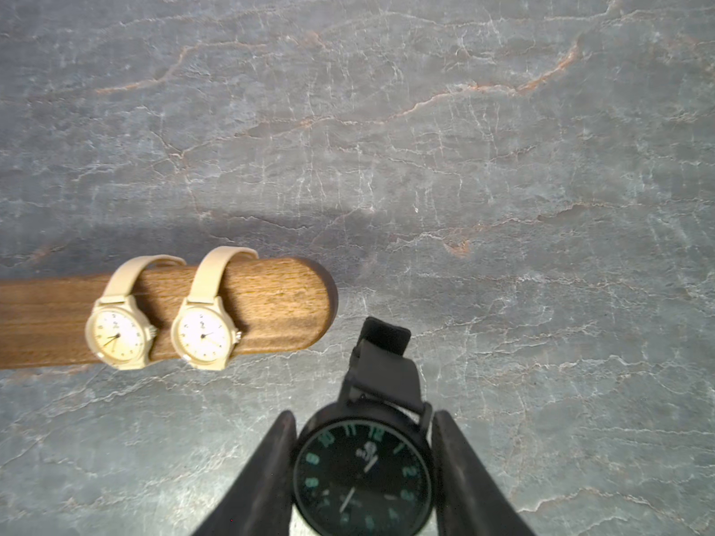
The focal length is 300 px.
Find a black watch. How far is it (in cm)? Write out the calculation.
Pixel: (362, 458)
Opposite edges: (304, 427), (428, 426)
Size in pixels = sqrt((428 - 304)^2 + (427 - 426)^2) = 124 px
Real size: about 3.3 cm
Distance from the camera = focal length * real size / size in pixels = 300 * 3.3 / 124 = 8.0 cm
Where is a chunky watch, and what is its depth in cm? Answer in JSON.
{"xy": [118, 330], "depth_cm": 15.8}
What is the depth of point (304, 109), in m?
0.290
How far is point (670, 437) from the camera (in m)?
0.204
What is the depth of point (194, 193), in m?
0.278
